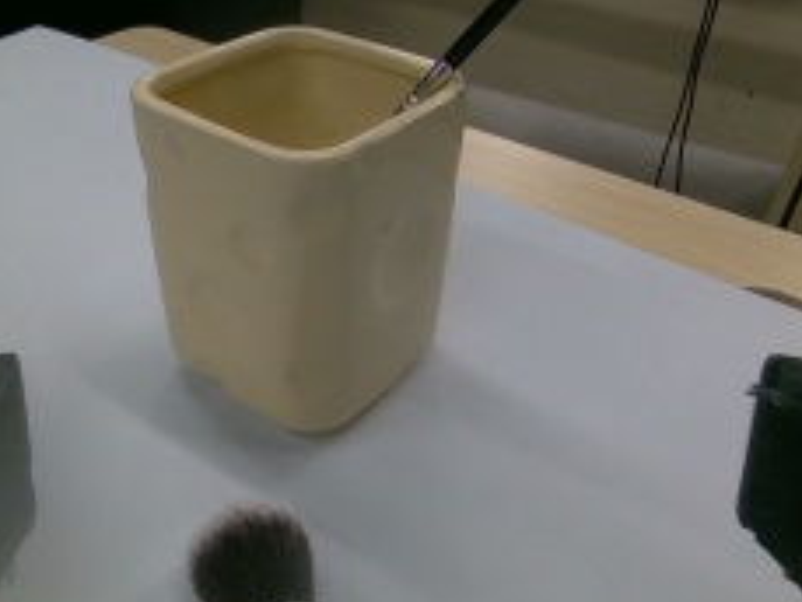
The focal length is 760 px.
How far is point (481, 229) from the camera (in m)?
0.365
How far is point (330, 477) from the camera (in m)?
0.250
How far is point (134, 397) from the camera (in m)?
0.279
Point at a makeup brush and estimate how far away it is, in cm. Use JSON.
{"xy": [250, 554], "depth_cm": 20.1}
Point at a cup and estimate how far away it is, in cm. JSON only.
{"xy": [299, 176], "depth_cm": 19.5}
